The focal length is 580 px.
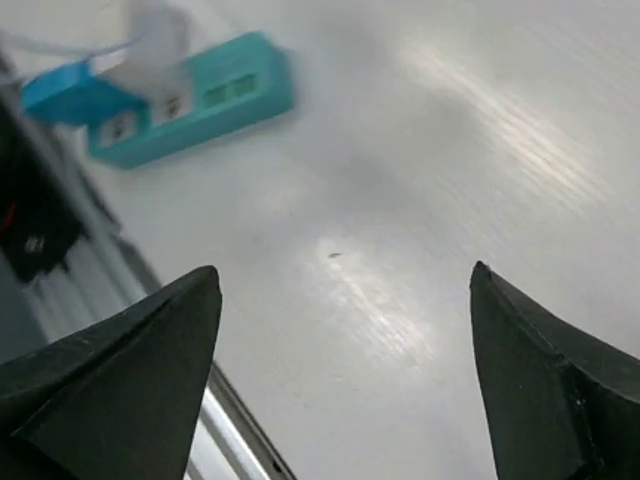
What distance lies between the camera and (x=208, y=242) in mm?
415

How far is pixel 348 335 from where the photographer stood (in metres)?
0.357

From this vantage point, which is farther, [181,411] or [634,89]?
[634,89]

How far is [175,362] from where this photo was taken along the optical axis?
0.389 feet

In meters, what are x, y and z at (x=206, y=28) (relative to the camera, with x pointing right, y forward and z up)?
(-0.086, 0.442, 0.161)

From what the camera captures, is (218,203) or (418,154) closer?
(418,154)

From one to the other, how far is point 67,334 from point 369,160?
268 mm

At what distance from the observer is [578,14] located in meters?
0.318

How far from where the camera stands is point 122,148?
427mm

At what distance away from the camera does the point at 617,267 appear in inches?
11.56

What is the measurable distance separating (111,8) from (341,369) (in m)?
0.268

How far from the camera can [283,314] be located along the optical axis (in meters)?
0.380

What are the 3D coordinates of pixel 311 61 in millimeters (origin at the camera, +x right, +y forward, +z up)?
(-5, 396, 123)

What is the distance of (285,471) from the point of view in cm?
36.6

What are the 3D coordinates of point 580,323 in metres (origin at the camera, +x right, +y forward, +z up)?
(0.137, 0.299, -0.044)

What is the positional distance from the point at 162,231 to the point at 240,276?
77 millimetres

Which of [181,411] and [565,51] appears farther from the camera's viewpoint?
[565,51]

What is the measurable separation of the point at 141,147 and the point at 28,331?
0.585ft

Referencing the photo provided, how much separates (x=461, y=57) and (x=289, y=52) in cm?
12.4

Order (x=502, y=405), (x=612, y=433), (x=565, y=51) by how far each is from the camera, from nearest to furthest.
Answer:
(x=612, y=433), (x=502, y=405), (x=565, y=51)

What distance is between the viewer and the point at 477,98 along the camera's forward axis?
1.113ft

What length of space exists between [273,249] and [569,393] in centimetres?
32.1

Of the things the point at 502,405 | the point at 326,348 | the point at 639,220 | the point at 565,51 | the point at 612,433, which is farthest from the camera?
the point at 326,348
